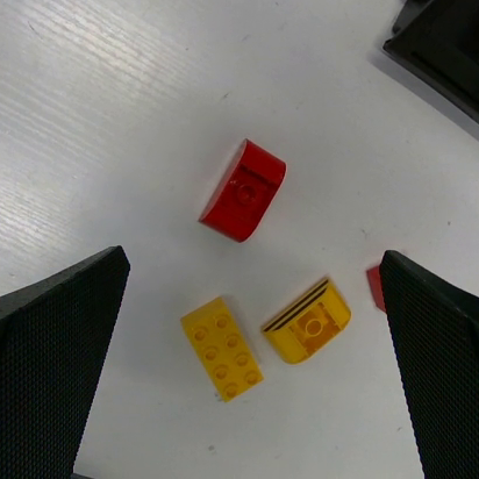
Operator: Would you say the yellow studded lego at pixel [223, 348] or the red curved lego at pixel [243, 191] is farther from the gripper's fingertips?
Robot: The yellow studded lego
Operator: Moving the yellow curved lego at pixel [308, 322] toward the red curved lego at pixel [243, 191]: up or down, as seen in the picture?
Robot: Up
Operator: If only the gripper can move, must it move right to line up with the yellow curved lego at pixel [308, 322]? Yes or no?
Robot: Yes
